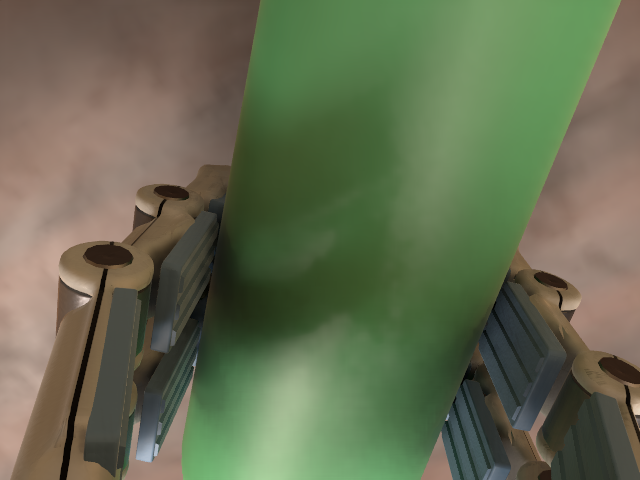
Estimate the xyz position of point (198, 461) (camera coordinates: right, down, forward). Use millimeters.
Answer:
(-29, 53, 134)

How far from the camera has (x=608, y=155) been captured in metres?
0.168

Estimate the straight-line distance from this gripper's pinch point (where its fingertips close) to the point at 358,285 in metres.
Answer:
0.049

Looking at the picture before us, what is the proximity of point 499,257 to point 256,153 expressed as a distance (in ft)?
0.165

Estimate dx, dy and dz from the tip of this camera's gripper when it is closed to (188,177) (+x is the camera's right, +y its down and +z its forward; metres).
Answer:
(-0.047, -0.036, 0.028)

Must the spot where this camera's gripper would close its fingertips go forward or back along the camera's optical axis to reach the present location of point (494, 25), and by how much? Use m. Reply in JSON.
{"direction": "back", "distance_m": 0.066}

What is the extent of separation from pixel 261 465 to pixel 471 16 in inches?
3.80

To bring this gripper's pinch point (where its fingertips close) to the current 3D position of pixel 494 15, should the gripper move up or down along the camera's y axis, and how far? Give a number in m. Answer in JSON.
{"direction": "up", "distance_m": 0.049}

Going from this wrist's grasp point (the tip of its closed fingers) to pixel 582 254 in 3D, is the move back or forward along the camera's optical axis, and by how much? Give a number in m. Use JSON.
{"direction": "forward", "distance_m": 0.034}

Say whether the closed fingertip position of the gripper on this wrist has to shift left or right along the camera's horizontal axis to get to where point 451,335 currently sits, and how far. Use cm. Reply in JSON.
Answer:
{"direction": "right", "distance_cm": 2.1}

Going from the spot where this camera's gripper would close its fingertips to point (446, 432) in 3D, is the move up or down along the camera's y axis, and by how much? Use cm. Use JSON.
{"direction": "down", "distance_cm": 3.2}

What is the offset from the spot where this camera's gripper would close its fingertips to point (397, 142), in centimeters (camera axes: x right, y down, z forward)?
(0.7, -3.2, -5.9)

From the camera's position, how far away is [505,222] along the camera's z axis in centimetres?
10.1

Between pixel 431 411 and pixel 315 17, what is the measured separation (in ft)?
0.271

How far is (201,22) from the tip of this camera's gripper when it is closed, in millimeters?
88

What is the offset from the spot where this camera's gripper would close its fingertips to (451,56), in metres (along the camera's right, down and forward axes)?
(0.015, -0.044, -0.064)

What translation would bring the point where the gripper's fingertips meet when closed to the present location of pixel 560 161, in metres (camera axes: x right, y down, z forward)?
(0.068, -0.040, 0.022)

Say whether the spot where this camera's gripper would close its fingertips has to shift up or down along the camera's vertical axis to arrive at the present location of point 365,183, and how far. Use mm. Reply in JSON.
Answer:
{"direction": "up", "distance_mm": 26}

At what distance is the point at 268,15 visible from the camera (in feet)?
0.325

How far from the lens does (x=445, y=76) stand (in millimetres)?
85
